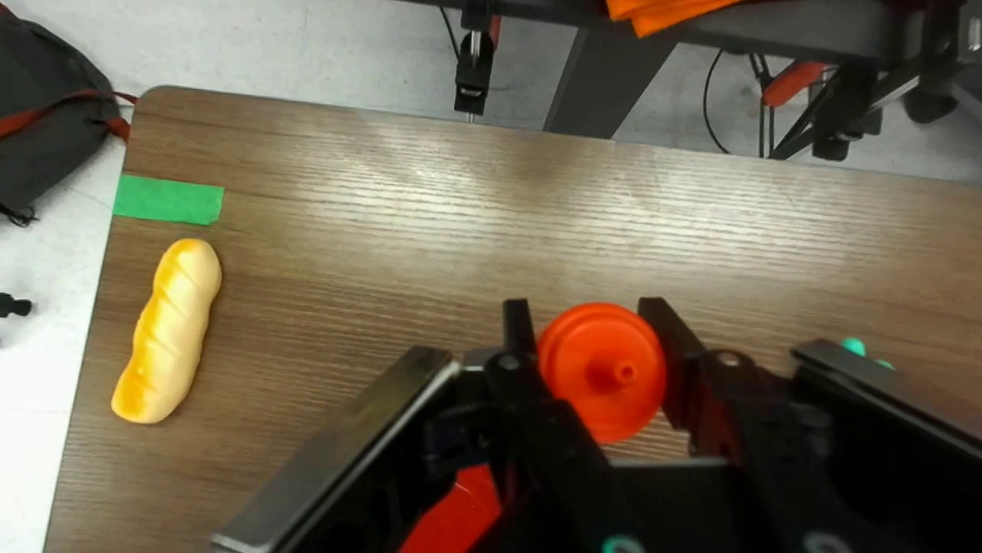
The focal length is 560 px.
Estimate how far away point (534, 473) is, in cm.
8.9
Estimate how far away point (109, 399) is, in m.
0.308
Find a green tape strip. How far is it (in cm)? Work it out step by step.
Position in the image: (151, 198)
Edges: (117, 194), (220, 208)
Size in the image = sqrt((220 - 117)**2 + (208 - 194)**2) = 104 px
Actual size ~ 5.9 cm
Depth = focal length * actual size / size in the image = 560 * 5.9 / 104 = 31.8 cm
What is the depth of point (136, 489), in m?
0.304
